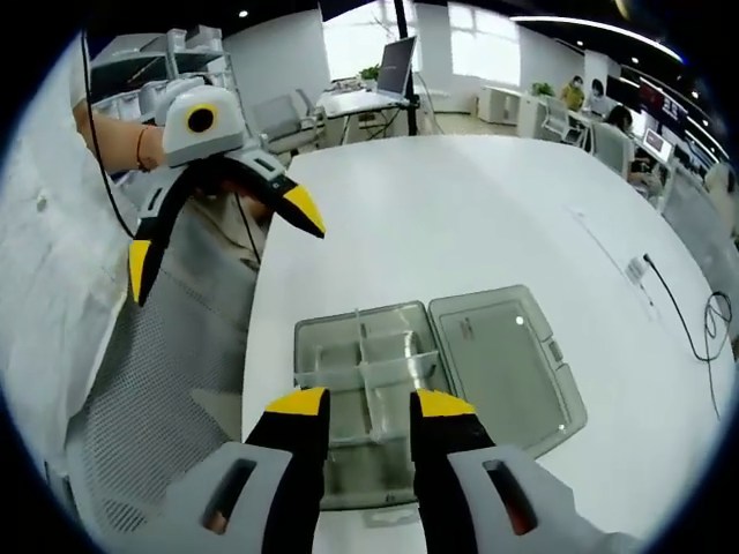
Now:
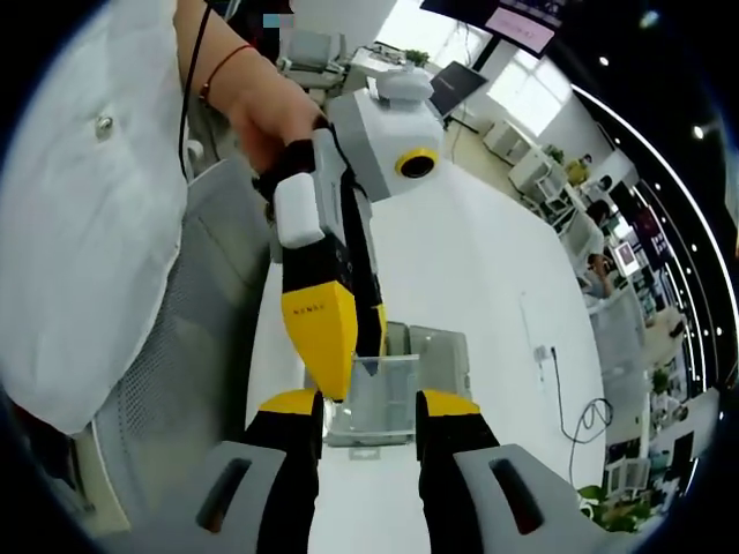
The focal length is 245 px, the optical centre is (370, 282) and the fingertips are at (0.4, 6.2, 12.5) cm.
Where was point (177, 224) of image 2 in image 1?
[118, 270]
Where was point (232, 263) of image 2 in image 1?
[221, 315]
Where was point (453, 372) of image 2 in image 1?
[527, 343]
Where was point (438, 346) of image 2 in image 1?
[493, 316]
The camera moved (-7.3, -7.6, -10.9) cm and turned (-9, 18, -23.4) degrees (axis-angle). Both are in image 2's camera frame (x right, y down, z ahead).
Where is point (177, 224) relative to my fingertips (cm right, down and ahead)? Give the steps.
Same point in image 1: (118, 270)
Lens distortion: too large to triangulate
Estimated depth ≈ 15.7 cm
Right of the camera ≈ -16.6 cm
Down from the camera ≈ -5.0 cm
From the fingertips = (right, down, depth) - fingertips = (-16.6, -5.0, 15.7) - (0.4, 6.2, 12.5) = (-17.0, -11.2, 3.2) cm
Between the fingers? no
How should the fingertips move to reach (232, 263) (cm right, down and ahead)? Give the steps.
Same point in image 1: (221, 315)
Lens distortion: too large to triangulate
Estimated depth ≈ 28.3 cm
Right of the camera ≈ -18.0 cm
Down from the camera ≈ -2.4 cm
From the fingertips = (right, down, depth) - fingertips = (-18.0, -2.4, 28.3) - (0.4, 6.2, 12.5) = (-18.4, -8.6, 15.8) cm
Between the fingers? no
